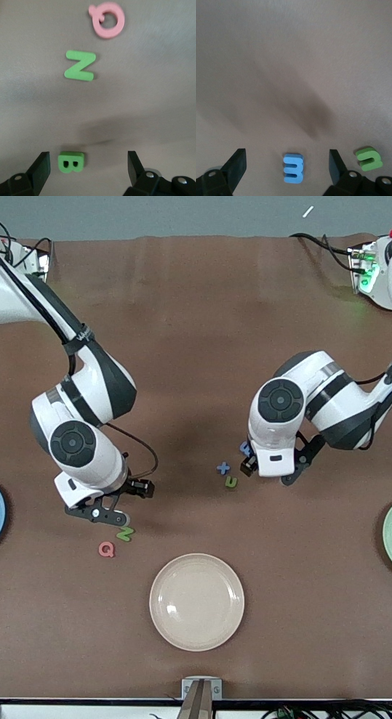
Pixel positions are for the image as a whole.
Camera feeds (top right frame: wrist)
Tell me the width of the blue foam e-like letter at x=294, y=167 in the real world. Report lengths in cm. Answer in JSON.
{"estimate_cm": 2.4}
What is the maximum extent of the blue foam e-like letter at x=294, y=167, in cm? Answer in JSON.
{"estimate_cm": 3.8}
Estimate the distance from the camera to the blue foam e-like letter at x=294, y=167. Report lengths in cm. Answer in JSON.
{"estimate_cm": 19.1}
